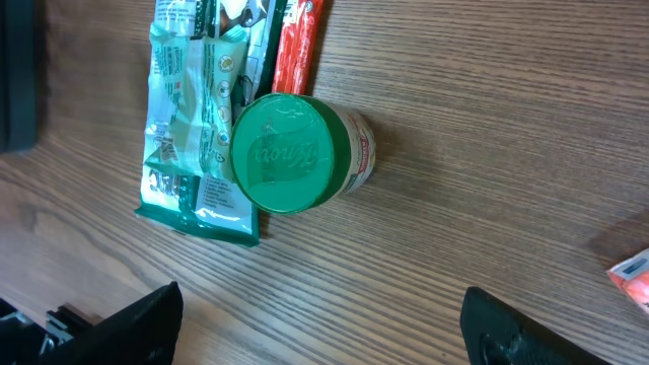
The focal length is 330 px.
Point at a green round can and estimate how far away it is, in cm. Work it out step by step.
Position in the image: (302, 147)
Endpoints: (297, 212), (308, 98)
Span in the image = sqrt((308 - 297)^2 + (212 - 98)^2) = 115 px
Physical span: about 6.0 cm
Distance = focal length * physical span / span in the image = 330 * 6.0 / 115 = 17.2 cm
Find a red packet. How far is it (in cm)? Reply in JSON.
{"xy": [296, 35], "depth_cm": 24.3}
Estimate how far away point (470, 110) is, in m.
0.211
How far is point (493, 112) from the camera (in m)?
0.206
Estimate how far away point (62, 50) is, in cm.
37.5
